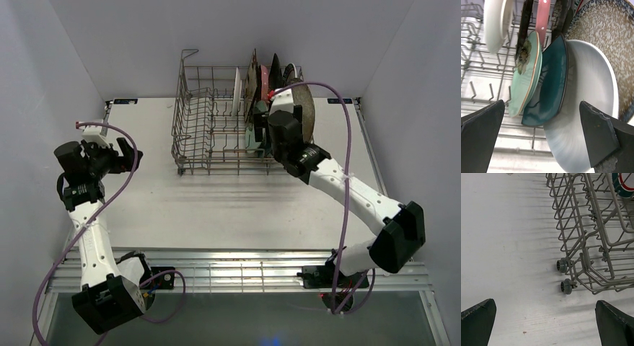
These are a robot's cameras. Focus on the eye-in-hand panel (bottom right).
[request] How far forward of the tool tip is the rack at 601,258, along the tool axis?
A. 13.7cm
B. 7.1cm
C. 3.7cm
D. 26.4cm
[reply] D
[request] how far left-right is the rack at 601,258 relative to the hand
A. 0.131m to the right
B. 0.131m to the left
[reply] A
